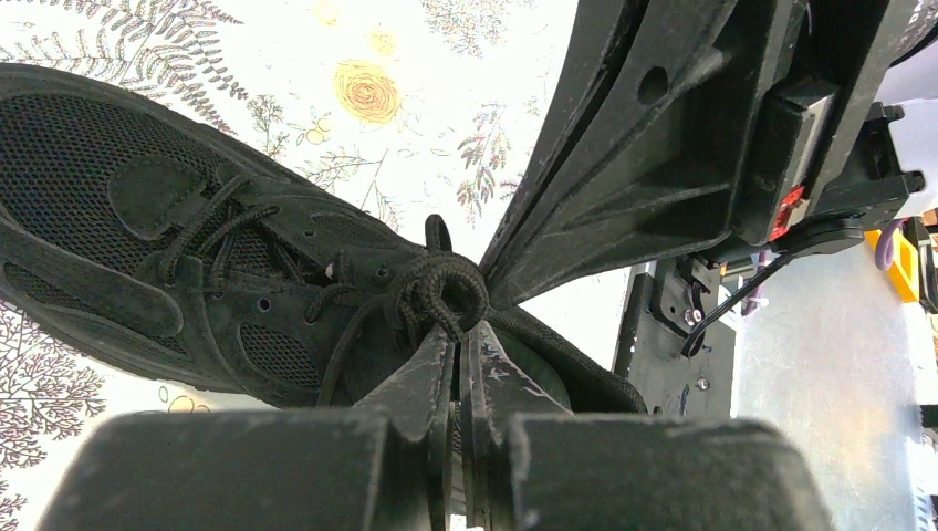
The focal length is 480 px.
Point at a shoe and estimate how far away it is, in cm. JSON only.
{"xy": [190, 264], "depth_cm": 14.7}
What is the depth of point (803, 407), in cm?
45.8
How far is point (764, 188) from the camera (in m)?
0.130
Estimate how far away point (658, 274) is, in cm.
38.4
